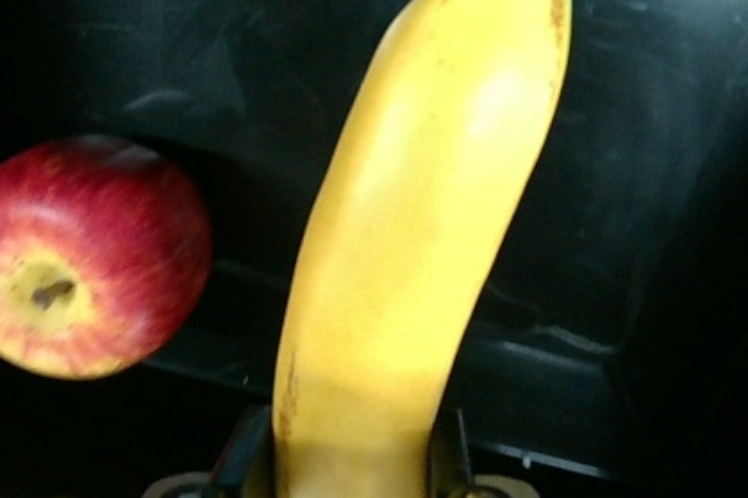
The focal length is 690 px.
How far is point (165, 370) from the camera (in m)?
0.273
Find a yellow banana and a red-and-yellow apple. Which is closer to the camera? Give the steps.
Yellow banana: pixel (407, 309), depth ≈ 12.7 cm
Red-and-yellow apple: pixel (81, 256), depth ≈ 18.7 cm
Comparison: 12.7 < 18.7
Closer to the camera: yellow banana
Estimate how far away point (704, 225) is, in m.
0.240
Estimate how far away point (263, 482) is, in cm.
14.1
